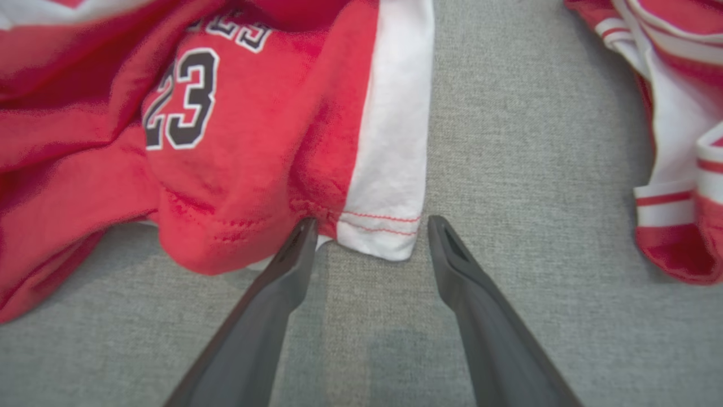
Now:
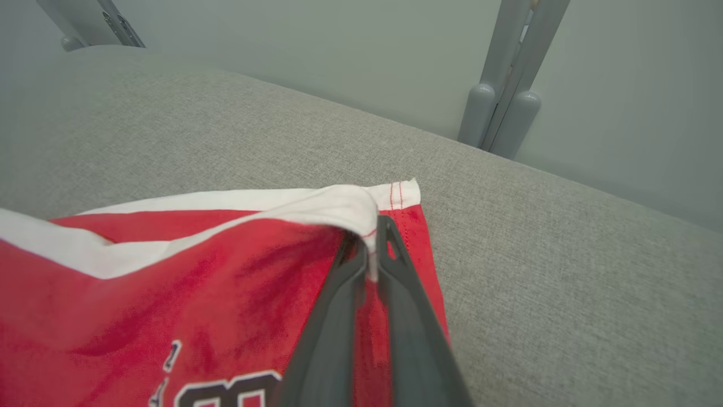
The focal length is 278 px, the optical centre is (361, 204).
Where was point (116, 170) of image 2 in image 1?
out of view
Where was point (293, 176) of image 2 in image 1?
out of view
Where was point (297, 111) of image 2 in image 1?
out of view
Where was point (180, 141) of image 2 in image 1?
out of view
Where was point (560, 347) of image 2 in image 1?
out of view
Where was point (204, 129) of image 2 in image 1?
out of view
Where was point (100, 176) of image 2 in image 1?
out of view
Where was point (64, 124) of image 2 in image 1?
out of view
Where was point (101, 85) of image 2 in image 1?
out of view
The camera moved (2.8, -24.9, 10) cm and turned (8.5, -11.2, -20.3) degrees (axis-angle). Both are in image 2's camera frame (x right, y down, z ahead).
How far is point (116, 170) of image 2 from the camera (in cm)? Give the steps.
Match in image 1: out of view, so can't triangulate
Depth by eye ≈ 20.4 cm
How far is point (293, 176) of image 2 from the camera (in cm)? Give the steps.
Match in image 1: out of view, so can't triangulate
Depth by eye ≈ 19.9 cm
